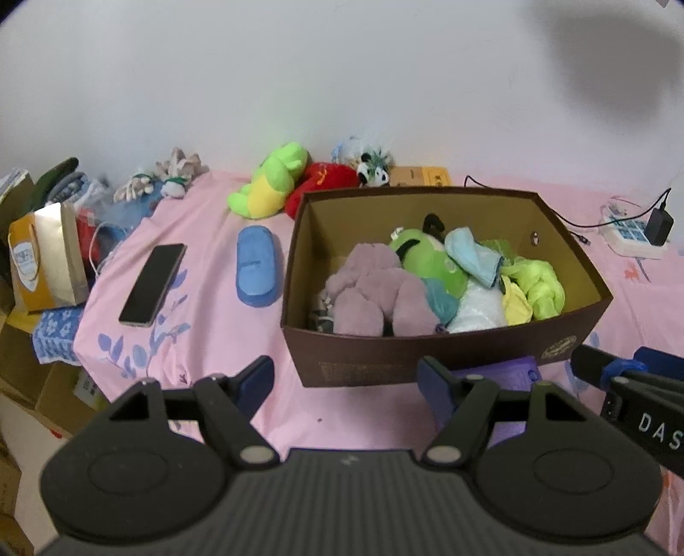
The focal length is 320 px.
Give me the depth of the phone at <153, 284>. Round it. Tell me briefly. The phone at <153, 284> has a depth from the camera of 44 centimetres.
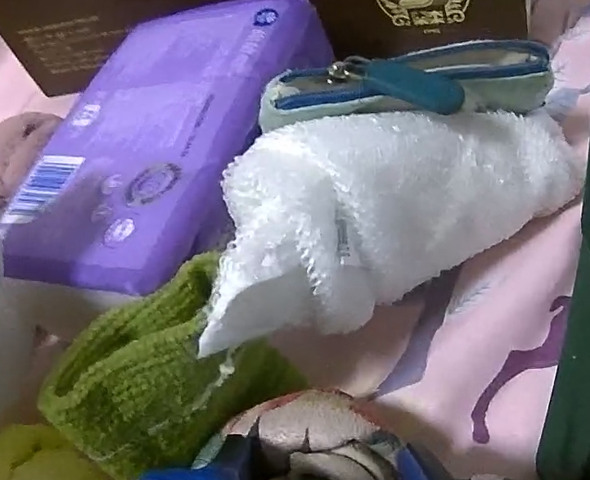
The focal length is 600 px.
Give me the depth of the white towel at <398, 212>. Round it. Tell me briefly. The white towel at <398, 212> has a depth from the camera of 17 centimetres.
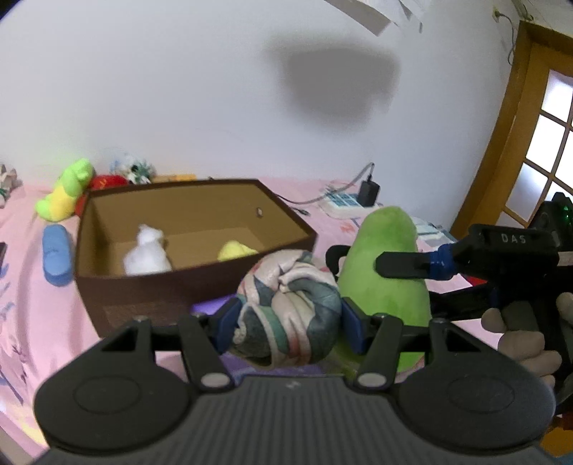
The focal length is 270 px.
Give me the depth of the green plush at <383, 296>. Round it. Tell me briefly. The green plush at <383, 296> has a depth from the camera of 15 centimetres.
